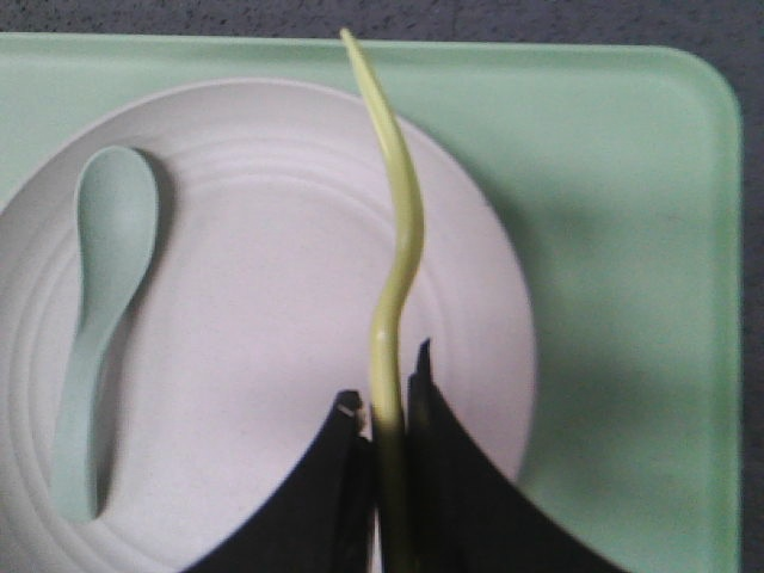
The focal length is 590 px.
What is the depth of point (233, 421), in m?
0.24
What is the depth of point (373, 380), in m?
0.11
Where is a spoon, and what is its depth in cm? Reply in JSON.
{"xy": [117, 202], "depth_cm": 24.3}
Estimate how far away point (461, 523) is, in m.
0.07
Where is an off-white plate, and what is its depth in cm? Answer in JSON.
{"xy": [245, 333], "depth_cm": 24.3}
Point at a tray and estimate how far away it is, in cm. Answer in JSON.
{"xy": [601, 149], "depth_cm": 24.9}
